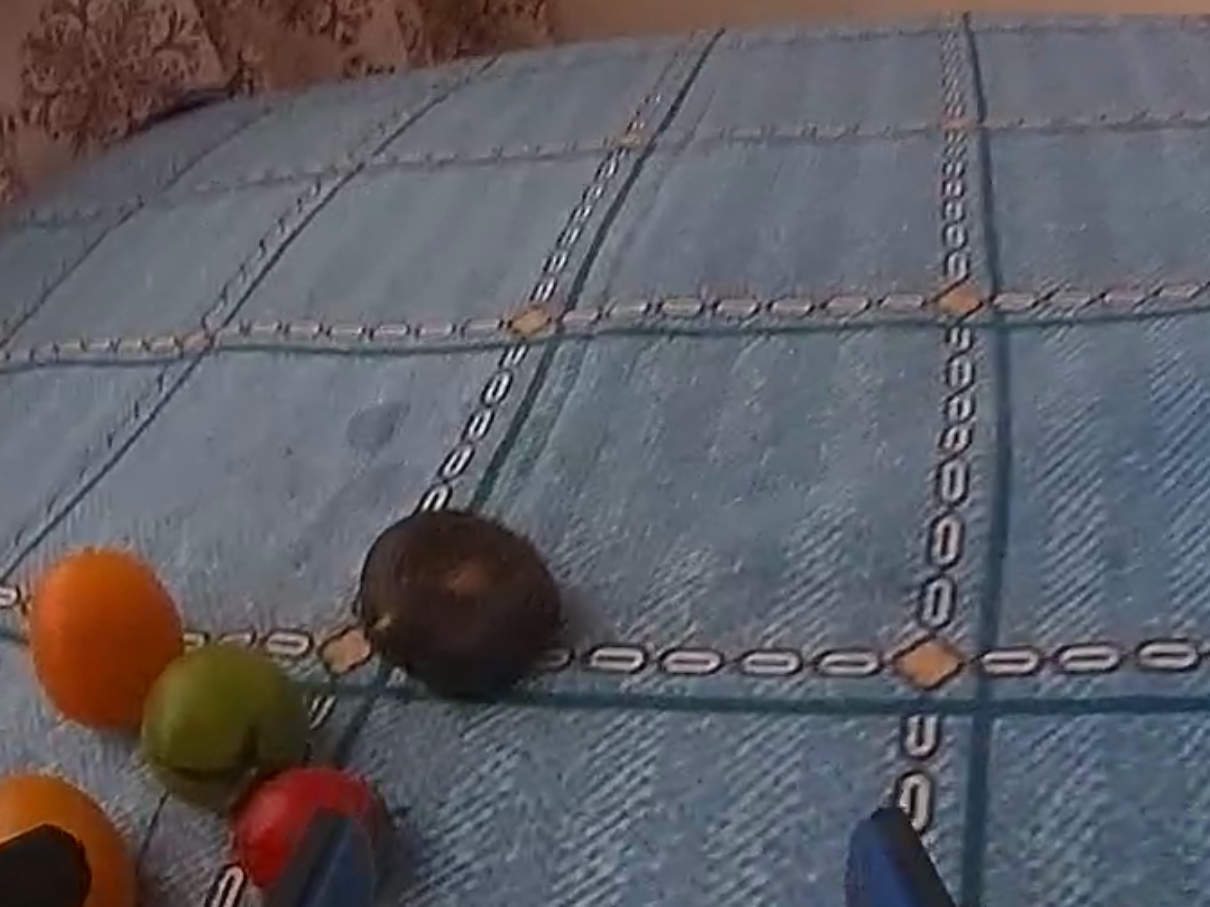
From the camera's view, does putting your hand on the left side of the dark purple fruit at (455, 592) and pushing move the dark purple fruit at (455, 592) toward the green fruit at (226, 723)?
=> no
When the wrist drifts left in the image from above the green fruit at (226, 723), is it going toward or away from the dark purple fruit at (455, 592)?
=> away from
